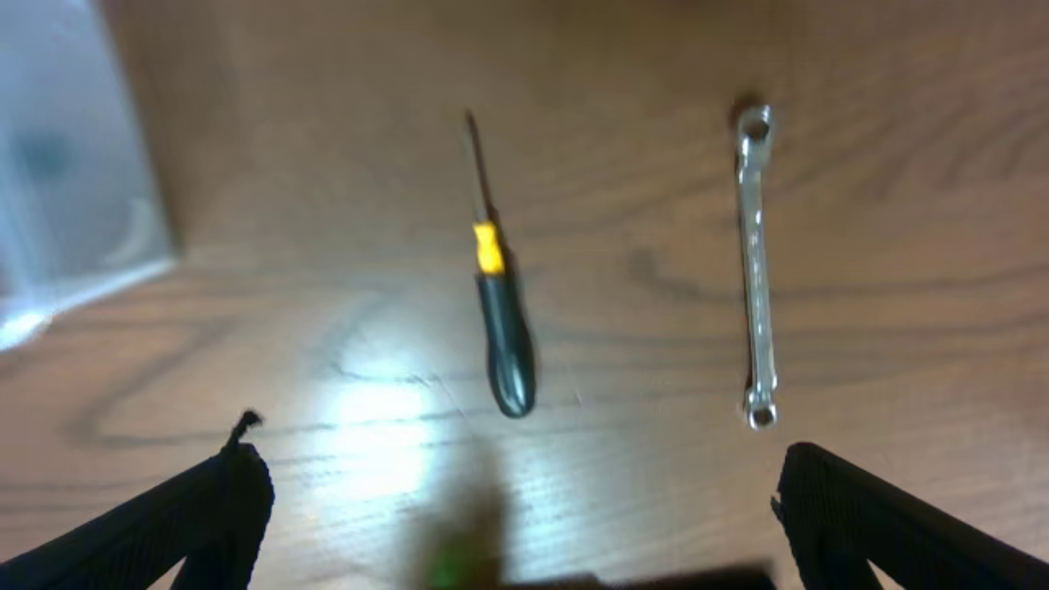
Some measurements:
**Along its longest axis, how long is the black handle near (512, 359)? In inches, please.**
approximately 2.8 inches

**What gripper opening do I need for the black handle near (512, 359)? In inches, please.**
approximately 0.9 inches

